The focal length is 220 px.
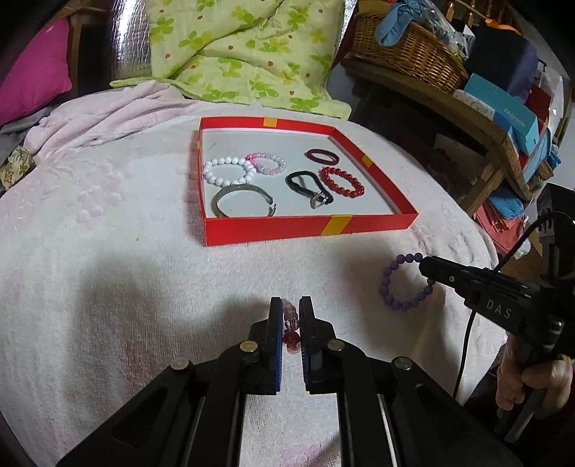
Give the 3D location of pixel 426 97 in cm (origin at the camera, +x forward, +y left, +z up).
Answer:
(46.1, -42.8, 46.0)

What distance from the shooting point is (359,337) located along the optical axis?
0.162 m

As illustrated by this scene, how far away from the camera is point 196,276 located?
0.547ft

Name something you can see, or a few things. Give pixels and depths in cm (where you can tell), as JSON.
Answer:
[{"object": "silver bangle", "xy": [244, 202]}, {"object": "clear pink bead bracelet", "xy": [290, 329]}, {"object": "red box lid", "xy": [308, 230], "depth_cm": 21.0}, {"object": "purple bead bracelet", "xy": [406, 283]}, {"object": "wicker basket", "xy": [410, 54]}, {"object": "towel", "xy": [107, 234], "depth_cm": 16.5}]

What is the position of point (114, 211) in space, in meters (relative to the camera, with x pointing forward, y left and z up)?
(0.184, 0.189, 0.038)

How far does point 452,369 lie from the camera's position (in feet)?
0.510

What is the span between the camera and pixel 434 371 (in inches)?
5.98

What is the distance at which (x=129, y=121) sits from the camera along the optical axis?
12.86 inches

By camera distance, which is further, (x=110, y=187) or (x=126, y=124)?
(x=126, y=124)

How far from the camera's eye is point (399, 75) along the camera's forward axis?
50.6 centimetres

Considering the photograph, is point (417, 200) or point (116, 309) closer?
point (116, 309)

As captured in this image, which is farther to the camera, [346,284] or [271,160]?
[271,160]

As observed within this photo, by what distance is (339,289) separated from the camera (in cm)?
18.8

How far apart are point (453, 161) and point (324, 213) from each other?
32.25 inches

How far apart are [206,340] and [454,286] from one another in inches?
7.78

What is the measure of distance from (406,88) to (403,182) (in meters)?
0.439

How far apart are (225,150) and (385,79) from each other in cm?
71.6

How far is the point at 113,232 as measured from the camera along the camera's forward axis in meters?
0.168
